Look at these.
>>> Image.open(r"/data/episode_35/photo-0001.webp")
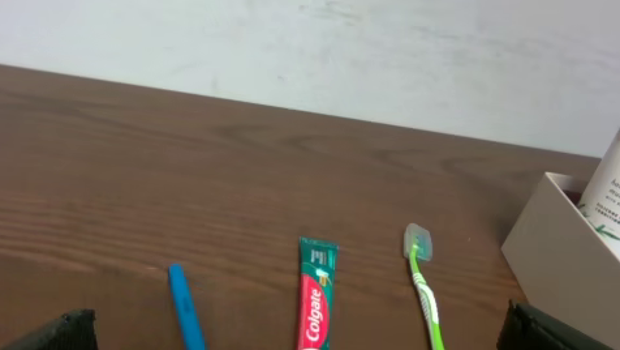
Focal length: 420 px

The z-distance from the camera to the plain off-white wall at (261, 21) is 0.546 m.
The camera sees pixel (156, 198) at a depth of 0.383 m.
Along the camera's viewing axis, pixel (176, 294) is 0.285 m out.
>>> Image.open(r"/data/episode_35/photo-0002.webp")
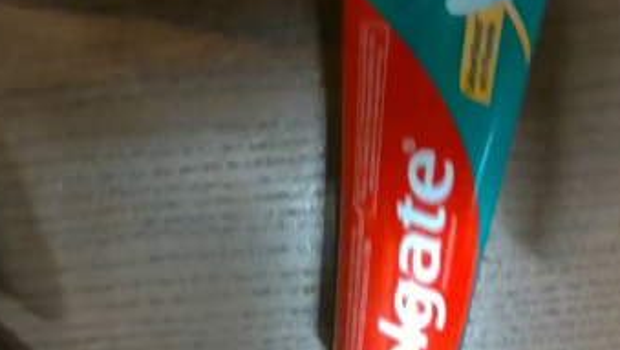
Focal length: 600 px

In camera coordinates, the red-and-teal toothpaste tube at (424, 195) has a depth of 0.078 m.
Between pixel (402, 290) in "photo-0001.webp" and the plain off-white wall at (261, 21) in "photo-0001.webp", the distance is 0.378 m.
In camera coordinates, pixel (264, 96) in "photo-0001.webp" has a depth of 0.603 m.
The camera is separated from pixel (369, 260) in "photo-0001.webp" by 0.375 m.
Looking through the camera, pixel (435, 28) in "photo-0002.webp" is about 0.071 m away.
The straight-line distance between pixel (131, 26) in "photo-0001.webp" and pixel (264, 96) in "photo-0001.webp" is 0.194 m.
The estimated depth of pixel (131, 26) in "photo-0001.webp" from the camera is 0.540 m.
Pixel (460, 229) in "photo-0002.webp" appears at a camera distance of 0.081 m.
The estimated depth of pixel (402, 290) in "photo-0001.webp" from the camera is 0.351 m.
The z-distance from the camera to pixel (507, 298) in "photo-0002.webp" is 0.113 m.
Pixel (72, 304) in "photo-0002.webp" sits 0.106 m from the camera.
